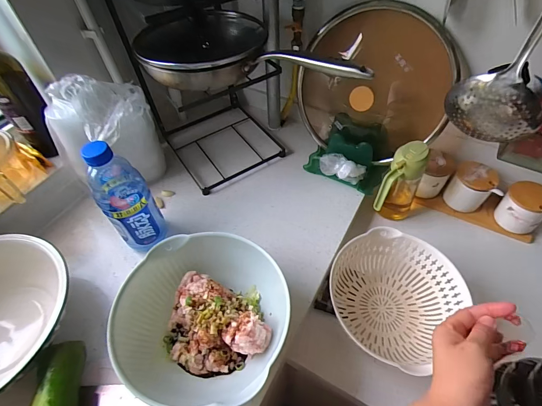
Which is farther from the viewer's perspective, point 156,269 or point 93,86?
point 93,86

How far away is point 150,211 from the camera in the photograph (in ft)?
1.92

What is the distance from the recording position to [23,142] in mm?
667

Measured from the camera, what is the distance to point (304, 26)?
26.72 inches

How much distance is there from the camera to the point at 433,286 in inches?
23.23

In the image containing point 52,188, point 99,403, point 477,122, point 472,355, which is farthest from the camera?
point 52,188

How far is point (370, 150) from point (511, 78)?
10.79 inches

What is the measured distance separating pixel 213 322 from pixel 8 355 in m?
0.48

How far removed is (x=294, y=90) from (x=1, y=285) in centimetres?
71.3

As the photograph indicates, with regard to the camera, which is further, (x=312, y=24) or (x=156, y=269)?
(x=312, y=24)

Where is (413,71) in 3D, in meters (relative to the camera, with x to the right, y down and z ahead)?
(0.337, -0.310, 0.757)

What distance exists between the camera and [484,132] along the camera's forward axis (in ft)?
1.89

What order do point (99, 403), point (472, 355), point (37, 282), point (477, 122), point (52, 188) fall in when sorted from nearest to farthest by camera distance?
1. point (472, 355)
2. point (99, 403)
3. point (477, 122)
4. point (37, 282)
5. point (52, 188)

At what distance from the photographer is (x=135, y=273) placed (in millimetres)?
493

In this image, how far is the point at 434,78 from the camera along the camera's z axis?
2.471ft

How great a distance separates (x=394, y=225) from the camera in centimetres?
74.1

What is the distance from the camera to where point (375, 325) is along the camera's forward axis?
58.1cm

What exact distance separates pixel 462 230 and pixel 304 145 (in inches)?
16.34

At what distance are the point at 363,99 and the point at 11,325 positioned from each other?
2.671ft

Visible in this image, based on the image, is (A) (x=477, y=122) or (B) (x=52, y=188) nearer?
(A) (x=477, y=122)

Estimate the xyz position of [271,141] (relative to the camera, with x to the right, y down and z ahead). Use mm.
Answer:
(0, -157, 824)

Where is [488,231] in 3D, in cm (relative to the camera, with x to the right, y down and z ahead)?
(48.2, 6.3, 71.1)

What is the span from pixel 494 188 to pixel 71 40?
89.4 cm
